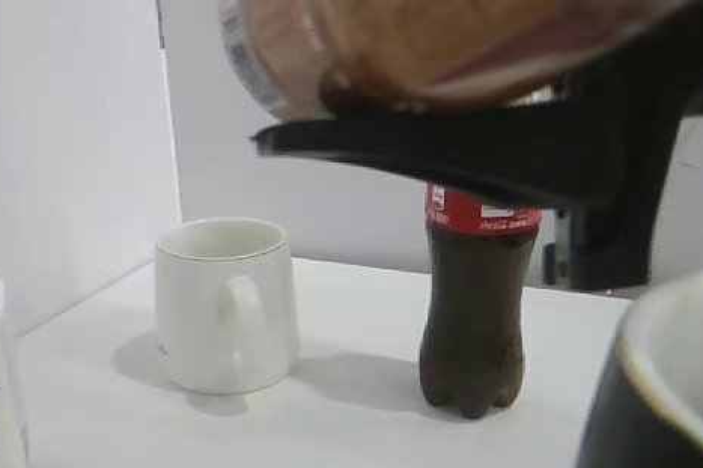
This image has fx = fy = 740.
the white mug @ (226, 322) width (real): 0.083 m
